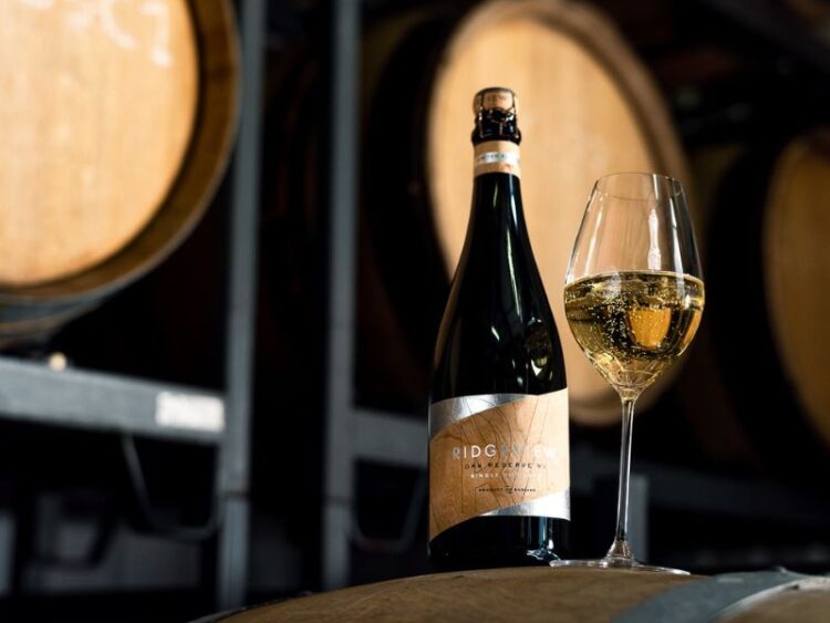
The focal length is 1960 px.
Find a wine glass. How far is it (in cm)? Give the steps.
Position in the image: (634, 302)
Edge pixels: (618, 564), (641, 173)
Size in pixels = sqrt((641 - 618)**2 + (564 - 173)**2) = 392 px
Actual size ~ 25.8 cm
Depth = focal length * actual size / size in pixels = 1960 * 25.8 / 392 = 129.0 cm
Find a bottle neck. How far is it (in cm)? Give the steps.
Position in the image: (497, 196)
Edge pixels: (497, 141), (497, 245)
Size in pixels = 245 - 141 = 104 px
Actual size ~ 7.1 cm
Depth = focal length * actual size / size in pixels = 1960 * 7.1 / 104 = 133.8 cm
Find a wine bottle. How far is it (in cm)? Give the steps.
Position in the image: (496, 381)
Edge pixels: (496, 89), (499, 563)
Size in pixels = sqrt((499 - 496)**2 + (563 - 89)**2) = 474 px
Actual size ~ 30.5 cm
Depth = focal length * actual size / size in pixels = 1960 * 30.5 / 474 = 126.1 cm
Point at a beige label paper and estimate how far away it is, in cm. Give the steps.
Position in the image: (498, 458)
Edge pixels: (429, 484), (567, 433)
Size in pixels = sqrt((567 - 429)**2 + (484 - 433)**2) = 147 px
Actual size ~ 9.2 cm
Depth = focal length * actual size / size in pixels = 1960 * 9.2 / 147 = 122.7 cm
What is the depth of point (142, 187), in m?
1.764
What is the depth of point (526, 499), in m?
1.236
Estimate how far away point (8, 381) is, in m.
1.609
